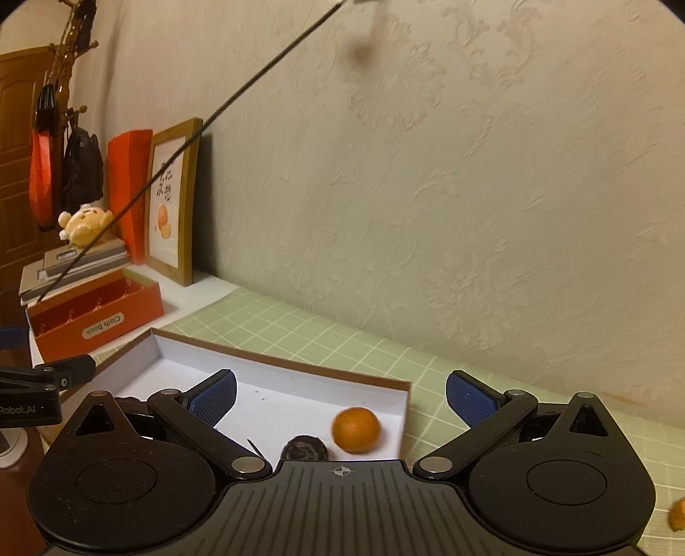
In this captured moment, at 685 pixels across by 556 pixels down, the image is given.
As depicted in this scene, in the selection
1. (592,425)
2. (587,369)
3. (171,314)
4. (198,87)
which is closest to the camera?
(592,425)

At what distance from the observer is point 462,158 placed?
329 mm

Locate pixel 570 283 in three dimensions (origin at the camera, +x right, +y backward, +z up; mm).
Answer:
(261, -299, 14)

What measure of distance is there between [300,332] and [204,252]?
1.284 ft

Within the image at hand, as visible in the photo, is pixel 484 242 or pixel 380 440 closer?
pixel 380 440

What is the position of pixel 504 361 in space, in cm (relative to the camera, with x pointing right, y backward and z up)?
(21.1, -37.6, -8.6)

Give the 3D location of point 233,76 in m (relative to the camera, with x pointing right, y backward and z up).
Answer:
(-0.207, -0.479, 0.417)

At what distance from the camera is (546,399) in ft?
1.018

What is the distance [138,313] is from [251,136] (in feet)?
1.182

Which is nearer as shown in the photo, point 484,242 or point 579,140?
point 579,140

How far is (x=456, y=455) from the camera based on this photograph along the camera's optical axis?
0.061 meters

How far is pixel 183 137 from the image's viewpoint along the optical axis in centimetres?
54.7

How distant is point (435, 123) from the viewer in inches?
13.06

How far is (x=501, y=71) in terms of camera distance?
0.855 feet

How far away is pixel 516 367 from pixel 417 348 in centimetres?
14.6

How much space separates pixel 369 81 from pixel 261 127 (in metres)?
0.217

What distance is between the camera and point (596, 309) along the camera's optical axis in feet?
0.938

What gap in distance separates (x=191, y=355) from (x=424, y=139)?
0.389 meters

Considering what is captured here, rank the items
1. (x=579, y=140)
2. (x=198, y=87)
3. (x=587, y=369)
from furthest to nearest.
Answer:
(x=198, y=87), (x=587, y=369), (x=579, y=140)

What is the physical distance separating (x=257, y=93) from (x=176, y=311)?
411 mm

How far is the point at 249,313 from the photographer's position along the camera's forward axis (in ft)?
1.627

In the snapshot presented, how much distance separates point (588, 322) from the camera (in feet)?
0.970

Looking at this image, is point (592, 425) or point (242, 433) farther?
point (242, 433)
